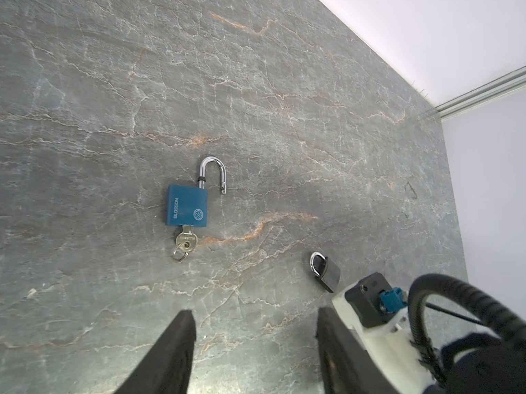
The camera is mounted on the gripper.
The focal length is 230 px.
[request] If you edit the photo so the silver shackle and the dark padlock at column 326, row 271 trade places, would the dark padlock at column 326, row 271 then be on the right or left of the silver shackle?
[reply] left
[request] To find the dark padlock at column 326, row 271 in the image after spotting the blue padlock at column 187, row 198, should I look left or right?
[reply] right
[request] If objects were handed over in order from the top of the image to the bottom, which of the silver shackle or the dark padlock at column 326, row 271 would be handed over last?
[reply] the dark padlock
